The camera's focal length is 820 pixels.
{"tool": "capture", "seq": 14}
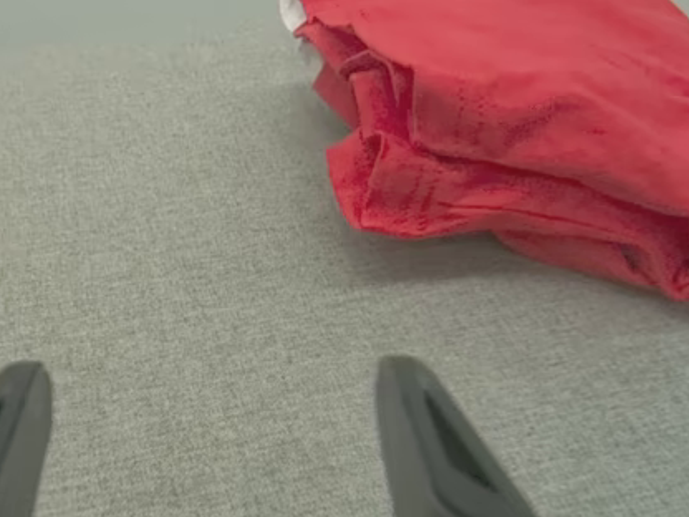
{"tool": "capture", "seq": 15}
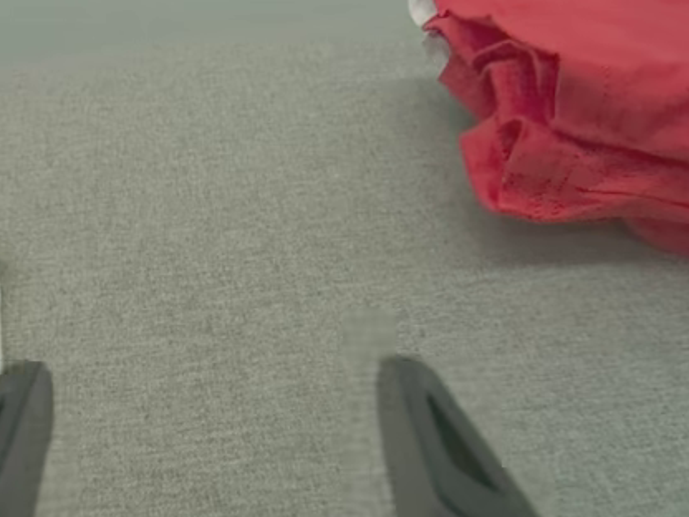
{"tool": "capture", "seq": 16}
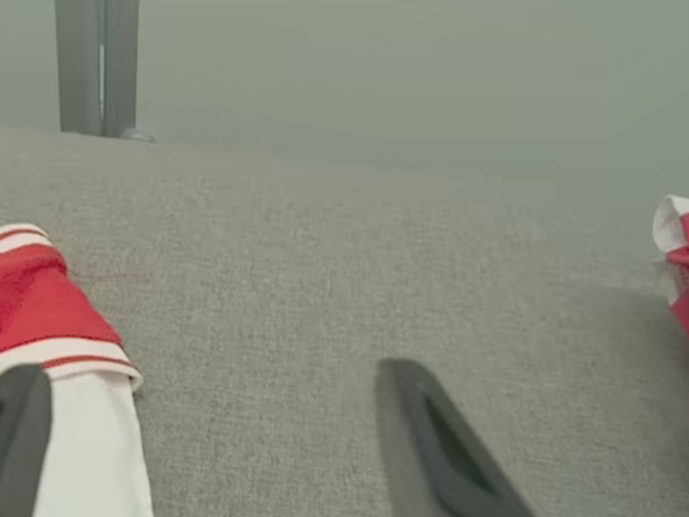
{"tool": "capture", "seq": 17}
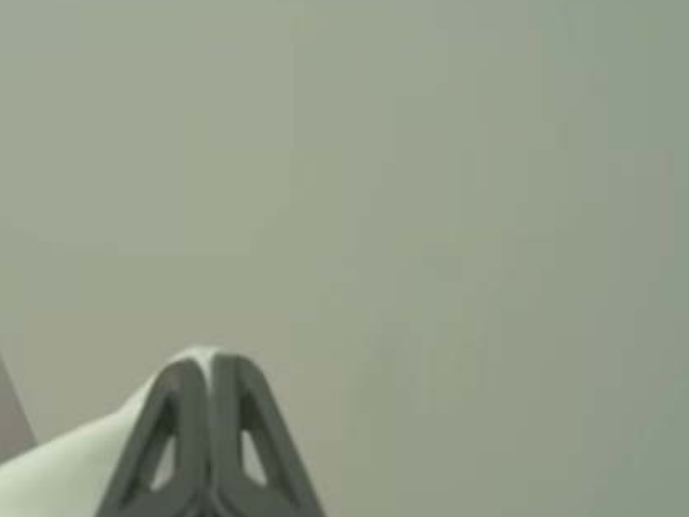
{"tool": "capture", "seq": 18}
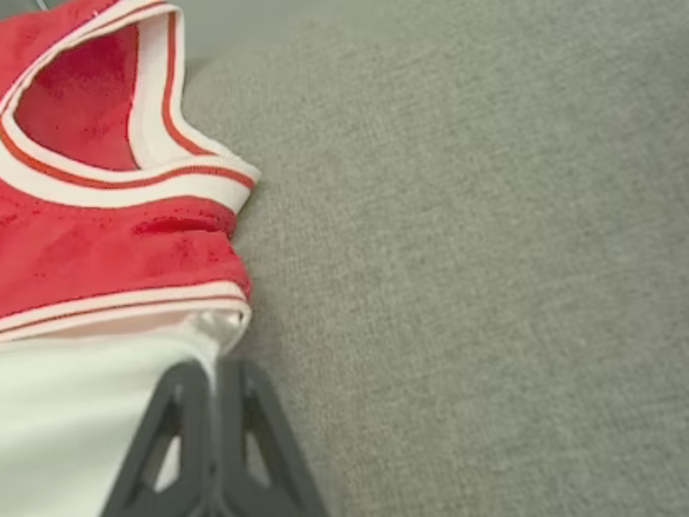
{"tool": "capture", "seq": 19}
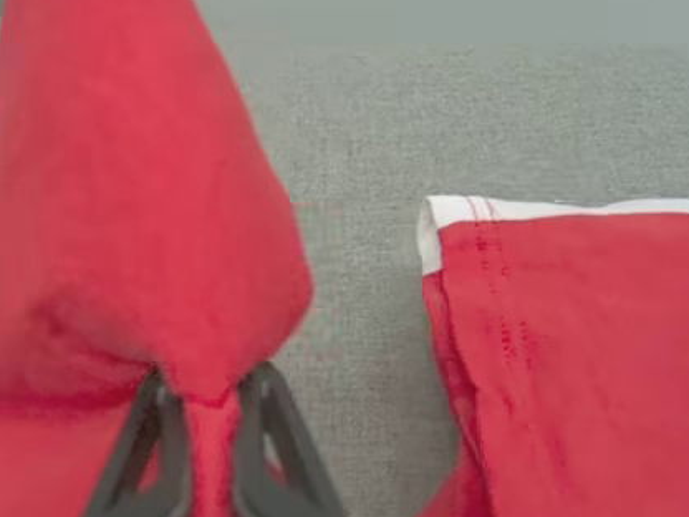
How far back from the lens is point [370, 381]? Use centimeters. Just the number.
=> 28
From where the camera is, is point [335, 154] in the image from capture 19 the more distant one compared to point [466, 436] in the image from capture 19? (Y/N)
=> Y.
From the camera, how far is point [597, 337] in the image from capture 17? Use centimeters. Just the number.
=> 36
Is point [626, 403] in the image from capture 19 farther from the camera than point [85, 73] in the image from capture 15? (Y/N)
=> N.
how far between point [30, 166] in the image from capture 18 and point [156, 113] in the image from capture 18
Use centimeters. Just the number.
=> 4
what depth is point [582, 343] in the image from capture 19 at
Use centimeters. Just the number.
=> 24
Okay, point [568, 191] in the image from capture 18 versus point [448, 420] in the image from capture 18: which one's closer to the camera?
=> point [448, 420] in the image from capture 18
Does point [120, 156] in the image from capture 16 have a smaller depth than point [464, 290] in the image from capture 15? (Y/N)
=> N.
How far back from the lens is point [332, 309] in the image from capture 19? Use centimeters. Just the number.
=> 30
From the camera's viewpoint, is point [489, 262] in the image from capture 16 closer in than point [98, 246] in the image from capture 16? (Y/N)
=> N.
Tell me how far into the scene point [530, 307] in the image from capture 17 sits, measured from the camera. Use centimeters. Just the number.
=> 36
